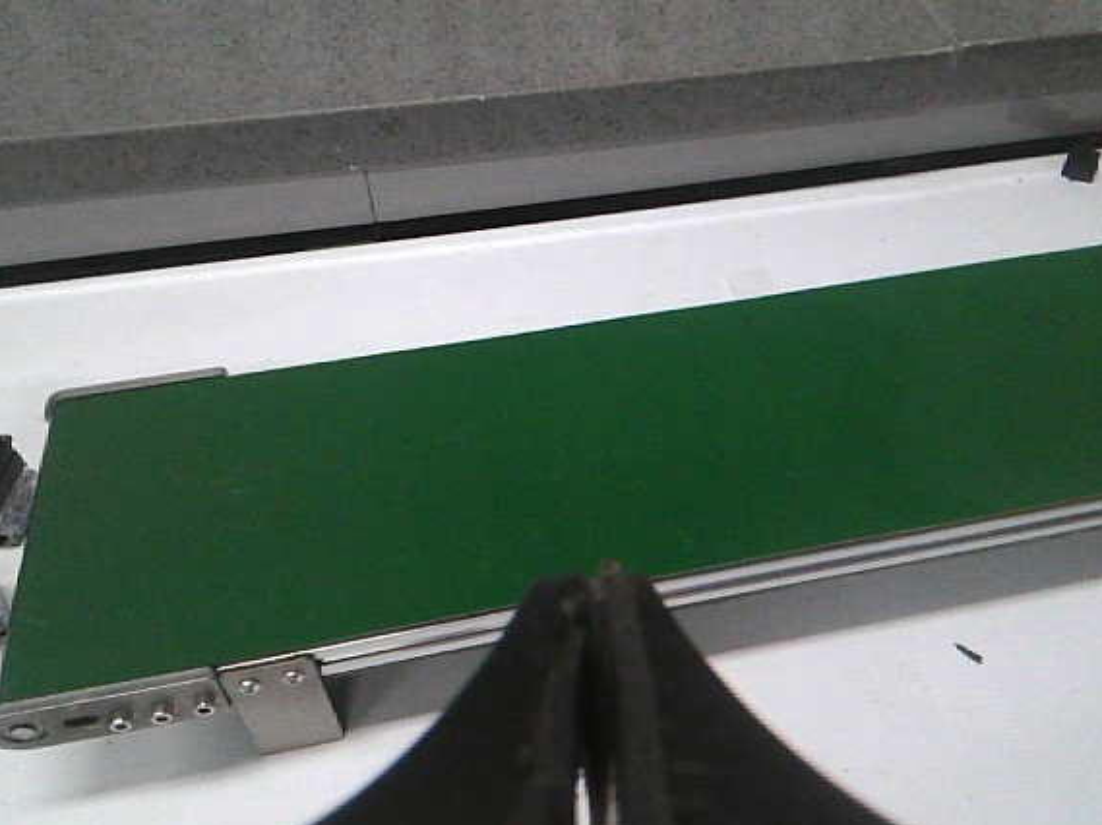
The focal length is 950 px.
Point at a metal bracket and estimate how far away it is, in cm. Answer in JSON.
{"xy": [281, 702], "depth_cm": 36.2}
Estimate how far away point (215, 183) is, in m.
0.557
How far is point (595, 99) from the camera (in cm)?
56.0
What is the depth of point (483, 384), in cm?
43.7
